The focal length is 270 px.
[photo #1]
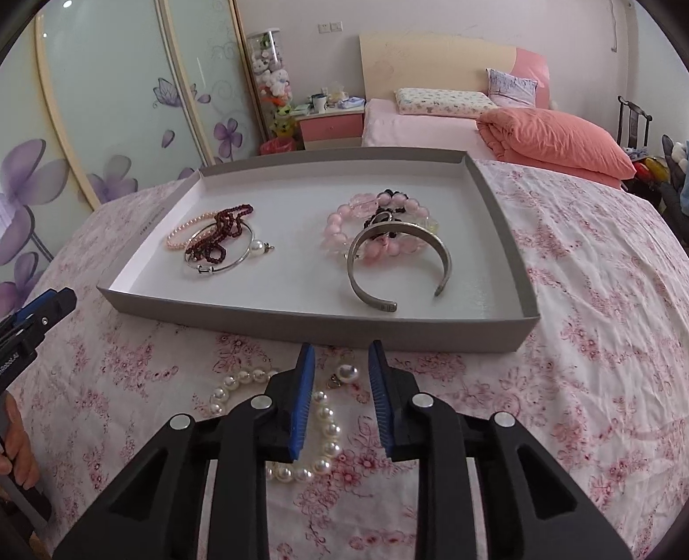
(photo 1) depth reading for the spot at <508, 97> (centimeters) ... 134
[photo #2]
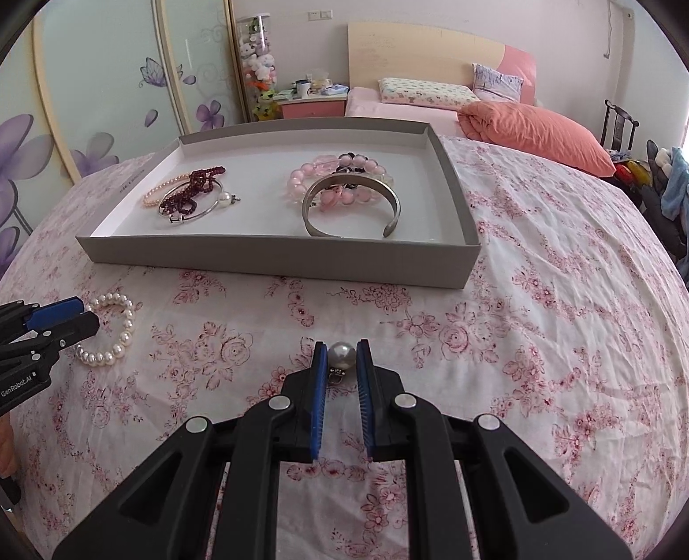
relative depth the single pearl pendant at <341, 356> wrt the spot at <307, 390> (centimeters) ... 4
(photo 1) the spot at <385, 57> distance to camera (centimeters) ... 143
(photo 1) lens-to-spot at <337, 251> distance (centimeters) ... 20
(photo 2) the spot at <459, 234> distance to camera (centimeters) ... 16
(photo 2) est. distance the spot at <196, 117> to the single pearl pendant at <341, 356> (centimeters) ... 179
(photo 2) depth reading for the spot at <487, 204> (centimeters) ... 21
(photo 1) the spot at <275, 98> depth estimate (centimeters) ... 163
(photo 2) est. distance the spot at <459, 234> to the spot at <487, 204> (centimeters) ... 8
